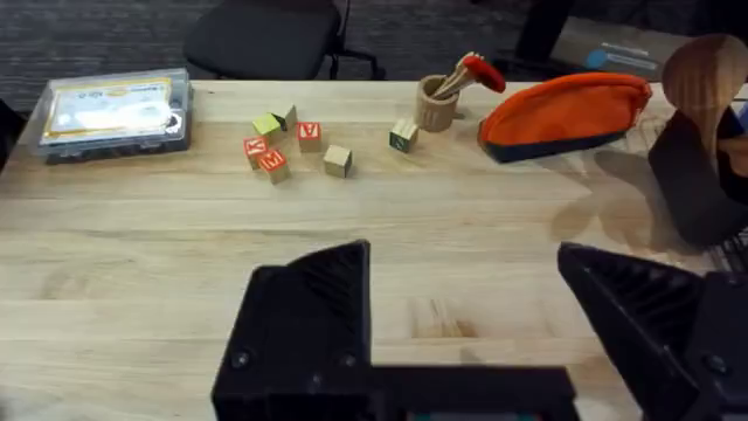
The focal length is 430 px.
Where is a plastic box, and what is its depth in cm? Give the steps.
Location: (117, 111)
Edge pixels: (30, 124), (192, 107)
Apparent size = √((192 − 30)² + (124 − 107)²) = 163 px
True size ≈ 23.5 cm
Distance = focal length × true size ÷ apparent size = 430 × 23.5 ÷ 163 = 62.0 cm
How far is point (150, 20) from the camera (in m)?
2.19
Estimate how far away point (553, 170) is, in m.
0.60
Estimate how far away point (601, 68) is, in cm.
180.9
